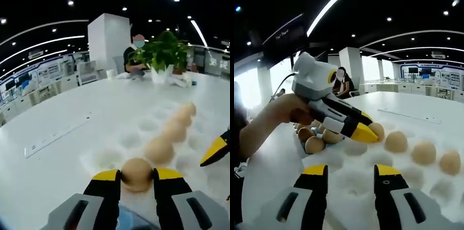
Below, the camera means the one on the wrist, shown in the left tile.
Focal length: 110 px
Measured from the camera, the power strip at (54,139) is 263 millimetres away.
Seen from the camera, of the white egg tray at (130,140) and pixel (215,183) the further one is the white egg tray at (130,140).
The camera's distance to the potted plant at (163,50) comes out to 437 millimetres.
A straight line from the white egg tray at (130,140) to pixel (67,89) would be 2517 millimetres long.
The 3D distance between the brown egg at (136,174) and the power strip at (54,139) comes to 258 millimetres.
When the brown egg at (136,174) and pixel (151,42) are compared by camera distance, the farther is pixel (151,42).
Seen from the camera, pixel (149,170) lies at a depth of 96 millimetres.
